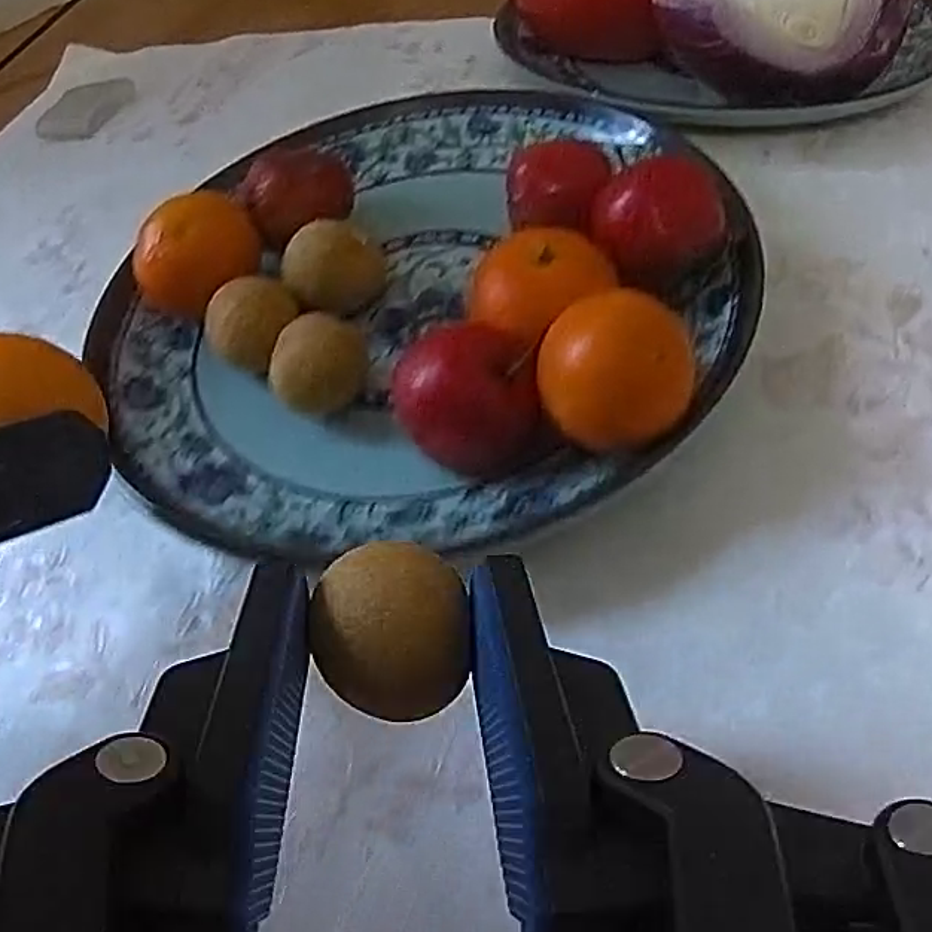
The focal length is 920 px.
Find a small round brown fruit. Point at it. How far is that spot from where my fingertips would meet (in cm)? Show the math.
Where the fingertips would meet: at (400, 602), depth ≈ 12.9 cm
Small round brown fruit: at (389, 632), depth ≈ 11.1 cm
Forward = object depth - fingertip depth = 11.1 - 12.9 = -1.8 cm
Right of the fingertips ≈ -0.2 cm
Down from the fingertips ≈ -0.1 cm
Total distance = √(forward² + right² + down²) = √((-1.8)² + (-0.2)² + (-0.1)²) = 1.8 cm
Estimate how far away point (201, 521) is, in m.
0.190
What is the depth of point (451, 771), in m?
0.154
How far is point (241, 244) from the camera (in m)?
0.239
